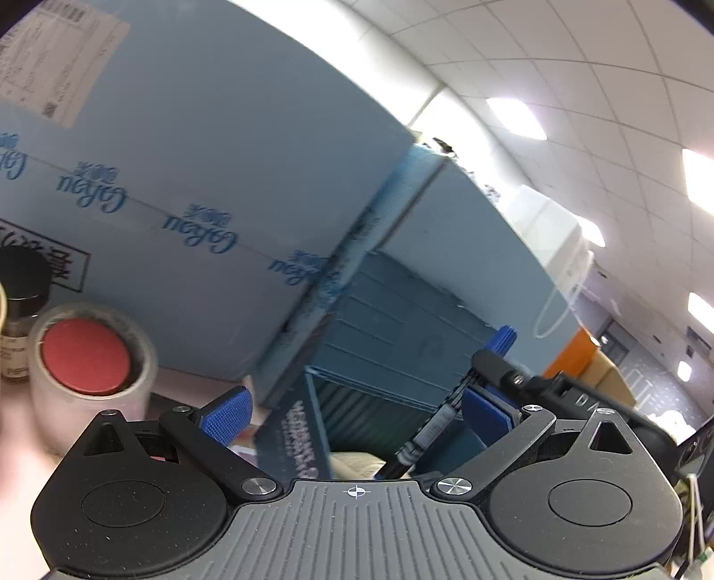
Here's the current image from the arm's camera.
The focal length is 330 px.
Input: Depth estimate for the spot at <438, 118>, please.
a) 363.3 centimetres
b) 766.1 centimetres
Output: a) 363.3 centimetres
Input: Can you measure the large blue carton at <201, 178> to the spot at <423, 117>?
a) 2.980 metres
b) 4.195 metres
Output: b) 4.195 metres
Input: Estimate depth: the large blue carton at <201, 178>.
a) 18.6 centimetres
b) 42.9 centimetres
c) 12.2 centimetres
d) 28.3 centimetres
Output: a) 18.6 centimetres
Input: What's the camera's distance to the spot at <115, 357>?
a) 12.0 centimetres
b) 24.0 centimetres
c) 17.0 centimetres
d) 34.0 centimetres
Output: c) 17.0 centimetres
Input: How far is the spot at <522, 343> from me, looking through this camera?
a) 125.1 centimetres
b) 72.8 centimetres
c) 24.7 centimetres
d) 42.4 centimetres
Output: d) 42.4 centimetres
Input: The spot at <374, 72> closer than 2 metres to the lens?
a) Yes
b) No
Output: b) No
